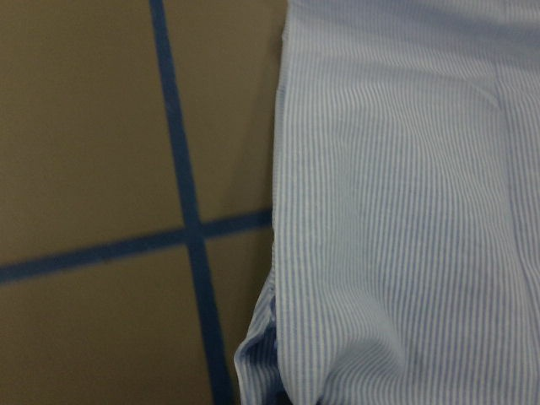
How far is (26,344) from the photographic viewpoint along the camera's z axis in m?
0.195

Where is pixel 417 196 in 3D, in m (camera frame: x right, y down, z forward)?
(0.075, -0.004, 0.201)

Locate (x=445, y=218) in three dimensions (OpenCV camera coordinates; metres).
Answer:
(0.087, 0.007, 0.196)

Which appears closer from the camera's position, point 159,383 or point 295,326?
point 295,326

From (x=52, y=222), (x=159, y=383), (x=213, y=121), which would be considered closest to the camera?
(x=159, y=383)

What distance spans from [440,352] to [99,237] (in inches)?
7.10

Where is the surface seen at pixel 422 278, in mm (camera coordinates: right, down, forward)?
(74, 36, 190)

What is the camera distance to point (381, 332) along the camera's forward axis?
17.6 centimetres

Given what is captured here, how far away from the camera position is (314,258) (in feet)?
0.579

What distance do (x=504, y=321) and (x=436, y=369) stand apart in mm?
39

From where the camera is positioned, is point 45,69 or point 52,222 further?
point 45,69

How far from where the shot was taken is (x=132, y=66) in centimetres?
25.1

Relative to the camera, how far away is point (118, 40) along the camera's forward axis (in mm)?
257

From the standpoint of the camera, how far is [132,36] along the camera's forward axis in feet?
0.848

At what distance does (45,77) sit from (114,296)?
0.493 ft

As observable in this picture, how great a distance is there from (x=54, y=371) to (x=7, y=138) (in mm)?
138

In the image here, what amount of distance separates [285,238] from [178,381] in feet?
0.278

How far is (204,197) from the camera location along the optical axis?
22.1 cm

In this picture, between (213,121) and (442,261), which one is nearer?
(442,261)

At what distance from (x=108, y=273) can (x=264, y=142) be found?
0.368 feet

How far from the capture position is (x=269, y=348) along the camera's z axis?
17.3 cm

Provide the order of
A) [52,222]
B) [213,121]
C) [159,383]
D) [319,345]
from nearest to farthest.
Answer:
[319,345] < [159,383] < [52,222] < [213,121]

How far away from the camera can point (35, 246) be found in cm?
21.1
